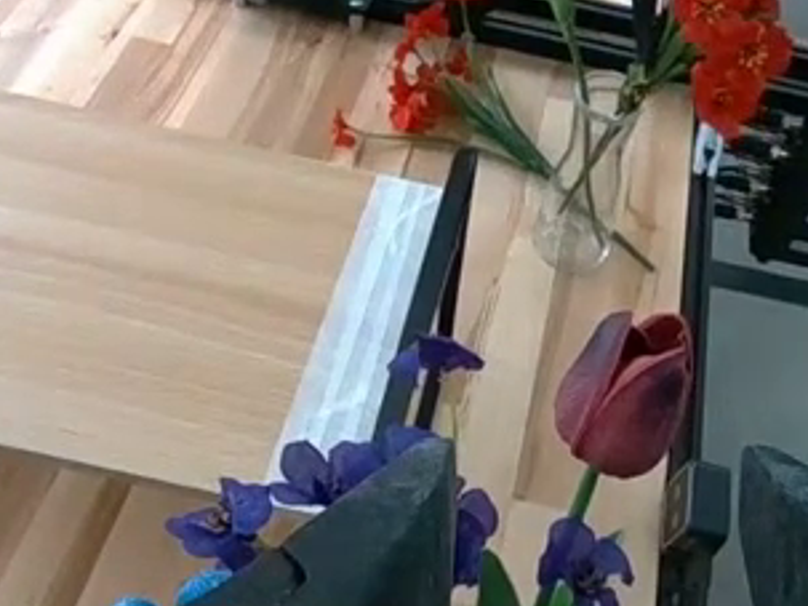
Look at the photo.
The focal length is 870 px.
Operator: What's the dark red bloom seen at (622, 396)'s width (centimeters)? Just the number.
Robot: 3.7
Operator: Depth to the dark red bloom seen at (622, 396), please. Answer in centimeters. Just the number.
Robot: 22.6
